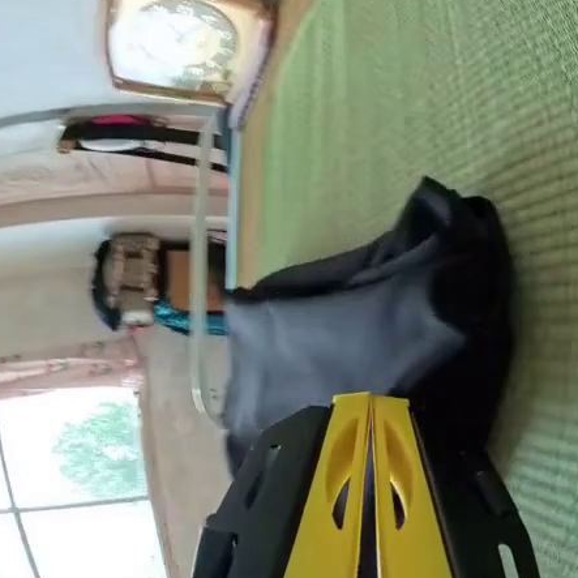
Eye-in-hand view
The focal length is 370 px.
What's the front-to-back distance from the spot at (270,226) to the spot at (54,445), relative to the camera? Tell me briefly.
Answer:
Roughly 2.303 metres.
Judge whether the spot at (462,153) lies more than 0.1 metres away from the camera. (yes/no)
Answer:
yes
Check if the spot at (299,197) is closer to camera than the spot at (248,121). (yes/no)
Answer:
yes
I need the actual distance from the spot at (462,153) to the spot at (270,226), not the on-screen one. Tell me briefly.
Answer:
Around 0.441 metres.
Which one is more in the foreground, the spot at (568,429) or the spot at (86,523)? Answer in a sentence.
Answer:
It looks like the spot at (568,429) is nearer.
